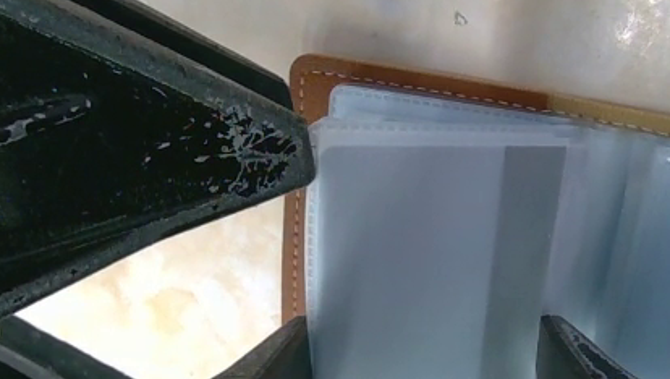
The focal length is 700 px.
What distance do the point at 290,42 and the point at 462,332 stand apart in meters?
0.077

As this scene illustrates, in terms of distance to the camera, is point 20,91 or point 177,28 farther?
point 177,28

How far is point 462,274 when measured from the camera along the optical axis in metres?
0.136

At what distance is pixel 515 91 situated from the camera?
14.1 cm

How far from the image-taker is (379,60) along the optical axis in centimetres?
15.6

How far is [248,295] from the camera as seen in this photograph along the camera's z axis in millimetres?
194

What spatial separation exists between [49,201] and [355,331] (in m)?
0.057

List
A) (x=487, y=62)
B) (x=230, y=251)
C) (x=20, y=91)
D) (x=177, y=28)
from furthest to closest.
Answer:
1. (x=230, y=251)
2. (x=487, y=62)
3. (x=177, y=28)
4. (x=20, y=91)

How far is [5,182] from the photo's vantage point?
0.106m

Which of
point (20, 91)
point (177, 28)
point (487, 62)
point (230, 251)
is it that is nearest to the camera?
point (20, 91)

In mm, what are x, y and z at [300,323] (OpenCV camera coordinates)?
(-6, 26, 136)

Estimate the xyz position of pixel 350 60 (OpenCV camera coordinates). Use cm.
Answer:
(0.4, -2.8, 15.9)

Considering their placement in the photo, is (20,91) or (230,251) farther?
(230,251)

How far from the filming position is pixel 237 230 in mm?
190

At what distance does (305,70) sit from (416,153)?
0.150 feet

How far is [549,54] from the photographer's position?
137mm

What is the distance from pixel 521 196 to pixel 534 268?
0.052 feet

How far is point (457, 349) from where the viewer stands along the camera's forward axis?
0.140 m

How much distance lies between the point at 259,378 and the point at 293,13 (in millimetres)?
89

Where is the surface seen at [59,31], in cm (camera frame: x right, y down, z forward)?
(-3.5, -2.0, 9.9)

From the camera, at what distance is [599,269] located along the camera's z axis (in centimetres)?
13.3

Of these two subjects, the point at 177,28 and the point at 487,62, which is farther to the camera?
the point at 487,62
